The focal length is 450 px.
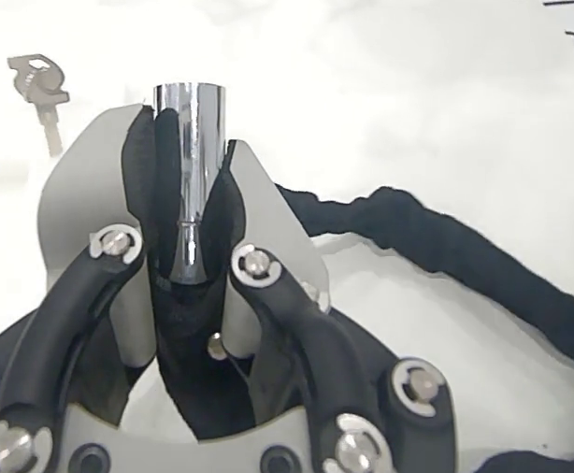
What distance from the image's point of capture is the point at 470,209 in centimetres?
27.0

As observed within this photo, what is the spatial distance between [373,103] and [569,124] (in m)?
0.120

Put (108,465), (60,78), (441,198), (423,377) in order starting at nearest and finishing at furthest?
(108,465) < (423,377) < (60,78) < (441,198)

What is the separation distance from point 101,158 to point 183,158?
0.078ft

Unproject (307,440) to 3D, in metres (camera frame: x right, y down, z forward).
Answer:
(0.003, 0.031, 0.075)

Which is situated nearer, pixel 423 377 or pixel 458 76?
pixel 423 377

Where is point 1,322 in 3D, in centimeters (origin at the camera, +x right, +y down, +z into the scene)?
(-11.8, 3.8, 17.5)

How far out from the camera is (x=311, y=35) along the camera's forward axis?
0.325 meters

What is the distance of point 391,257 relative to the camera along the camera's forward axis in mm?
252

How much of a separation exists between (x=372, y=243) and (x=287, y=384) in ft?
0.568

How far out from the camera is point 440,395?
89mm

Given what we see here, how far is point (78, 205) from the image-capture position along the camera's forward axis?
0.099m

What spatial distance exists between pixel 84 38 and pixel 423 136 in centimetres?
25.2

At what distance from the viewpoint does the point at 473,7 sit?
35.3 centimetres

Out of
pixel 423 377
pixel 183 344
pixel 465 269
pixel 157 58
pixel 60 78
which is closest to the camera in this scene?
pixel 423 377

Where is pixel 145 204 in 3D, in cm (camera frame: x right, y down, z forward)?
(-3.5, -0.8, 11.0)

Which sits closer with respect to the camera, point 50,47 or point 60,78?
point 60,78

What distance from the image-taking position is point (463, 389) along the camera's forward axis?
0.227 metres

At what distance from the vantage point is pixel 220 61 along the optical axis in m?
0.305

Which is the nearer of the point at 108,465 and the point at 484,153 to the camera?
the point at 108,465

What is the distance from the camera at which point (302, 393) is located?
8.4cm

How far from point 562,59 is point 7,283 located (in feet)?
1.243

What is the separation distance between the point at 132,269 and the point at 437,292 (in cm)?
18.8
